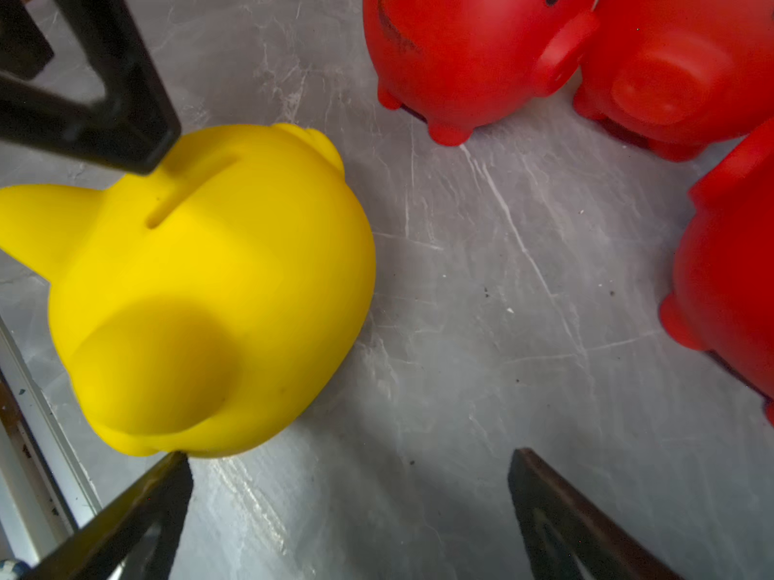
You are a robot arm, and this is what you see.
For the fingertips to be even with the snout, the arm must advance 9.6 cm.
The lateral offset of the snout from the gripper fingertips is 13.4 cm to the right.
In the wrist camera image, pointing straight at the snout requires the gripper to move up.
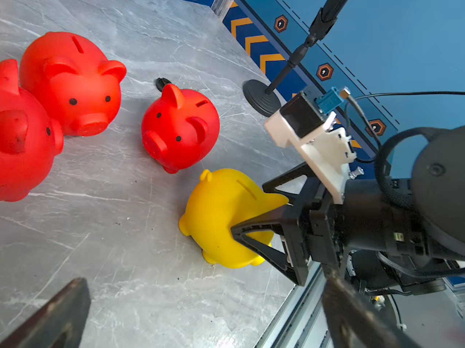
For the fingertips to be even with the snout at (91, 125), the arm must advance 20.0 cm.
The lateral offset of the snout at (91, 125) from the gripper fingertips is 13.4 cm to the left.
